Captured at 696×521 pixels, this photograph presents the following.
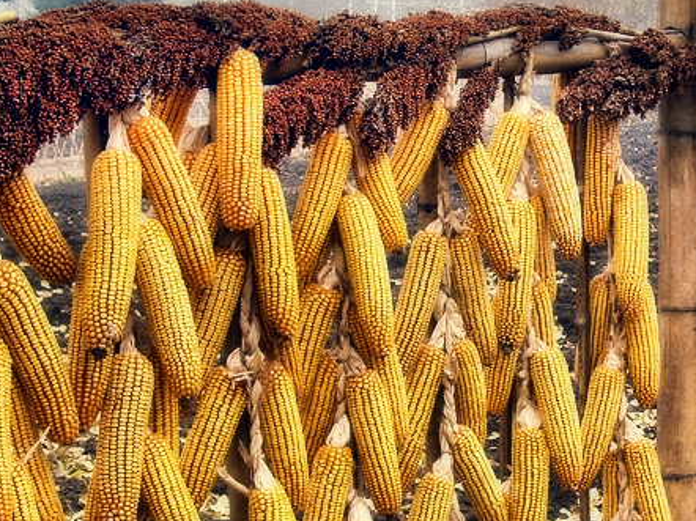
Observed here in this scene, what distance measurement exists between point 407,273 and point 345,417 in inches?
16.6

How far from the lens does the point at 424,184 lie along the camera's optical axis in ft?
10.9

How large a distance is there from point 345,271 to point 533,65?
96 cm

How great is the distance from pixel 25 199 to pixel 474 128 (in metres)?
1.27

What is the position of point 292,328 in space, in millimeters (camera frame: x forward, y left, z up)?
(2727, 125, -153)

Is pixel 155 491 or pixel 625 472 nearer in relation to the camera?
pixel 155 491

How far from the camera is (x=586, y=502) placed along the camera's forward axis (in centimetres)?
405

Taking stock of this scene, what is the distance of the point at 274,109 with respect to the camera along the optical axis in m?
2.77

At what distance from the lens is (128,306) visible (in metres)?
2.43

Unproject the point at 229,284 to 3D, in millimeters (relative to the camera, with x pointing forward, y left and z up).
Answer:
(2735, 266, -54)

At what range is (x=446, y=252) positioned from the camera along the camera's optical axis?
10.4 ft

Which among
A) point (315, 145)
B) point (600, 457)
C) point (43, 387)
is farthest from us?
point (600, 457)

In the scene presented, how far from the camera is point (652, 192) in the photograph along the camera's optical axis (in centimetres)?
1962

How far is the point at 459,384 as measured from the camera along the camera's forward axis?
3.25 meters

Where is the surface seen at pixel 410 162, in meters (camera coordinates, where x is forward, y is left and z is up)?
(3.12, -0.16, 0.25)

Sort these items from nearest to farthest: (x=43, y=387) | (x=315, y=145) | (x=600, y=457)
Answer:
(x=43, y=387) < (x=315, y=145) < (x=600, y=457)

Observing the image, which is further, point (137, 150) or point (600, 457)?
point (600, 457)

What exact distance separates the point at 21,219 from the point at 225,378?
594 millimetres

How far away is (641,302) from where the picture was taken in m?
3.75

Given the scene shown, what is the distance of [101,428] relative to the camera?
99.3 inches

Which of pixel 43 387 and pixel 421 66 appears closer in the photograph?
pixel 43 387

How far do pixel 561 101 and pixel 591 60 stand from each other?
0.63 ft

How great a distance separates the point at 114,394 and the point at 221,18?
0.86m
